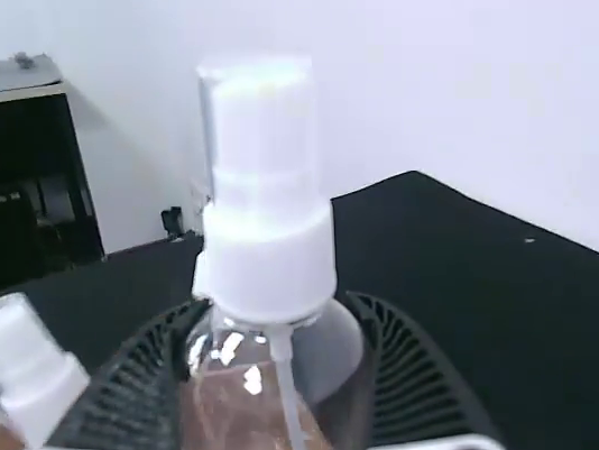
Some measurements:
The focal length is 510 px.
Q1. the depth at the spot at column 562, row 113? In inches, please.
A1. 17.4 inches

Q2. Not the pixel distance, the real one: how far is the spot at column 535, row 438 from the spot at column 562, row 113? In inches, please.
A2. 11.4 inches

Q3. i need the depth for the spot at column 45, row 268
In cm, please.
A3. 166.1 centimeters

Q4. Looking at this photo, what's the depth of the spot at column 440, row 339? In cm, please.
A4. 33.9 centimeters

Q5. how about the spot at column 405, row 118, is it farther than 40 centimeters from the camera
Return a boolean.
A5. true

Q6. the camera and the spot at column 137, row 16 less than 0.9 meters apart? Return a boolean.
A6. false

